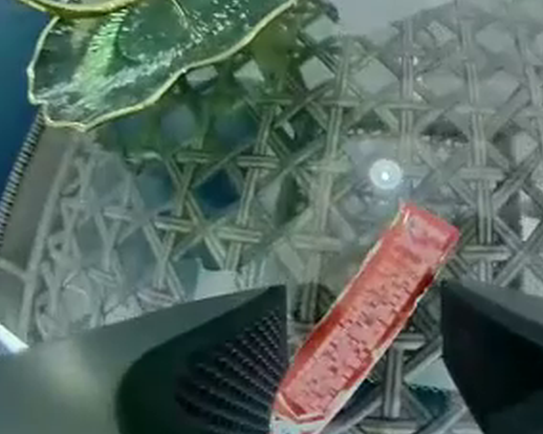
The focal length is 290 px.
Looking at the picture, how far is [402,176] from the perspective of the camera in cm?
13.3

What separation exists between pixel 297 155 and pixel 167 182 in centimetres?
8.1

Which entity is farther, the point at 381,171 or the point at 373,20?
the point at 373,20

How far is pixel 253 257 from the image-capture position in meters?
0.151

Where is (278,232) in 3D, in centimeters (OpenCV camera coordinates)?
(0.3, 0.8, 15.0)

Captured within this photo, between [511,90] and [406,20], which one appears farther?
[406,20]

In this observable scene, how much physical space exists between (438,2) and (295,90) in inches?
5.11

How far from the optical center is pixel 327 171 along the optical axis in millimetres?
148

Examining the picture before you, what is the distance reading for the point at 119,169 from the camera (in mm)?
195

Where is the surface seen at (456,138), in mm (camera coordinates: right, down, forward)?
(96, -39, 127)

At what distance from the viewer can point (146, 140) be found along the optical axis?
194mm

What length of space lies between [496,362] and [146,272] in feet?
0.546

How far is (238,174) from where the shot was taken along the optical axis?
6.50 inches

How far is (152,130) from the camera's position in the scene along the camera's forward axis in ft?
0.636

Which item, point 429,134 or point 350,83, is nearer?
point 429,134

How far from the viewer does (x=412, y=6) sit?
15.3 cm

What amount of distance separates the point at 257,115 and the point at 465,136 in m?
0.122

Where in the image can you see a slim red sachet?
[373,282]
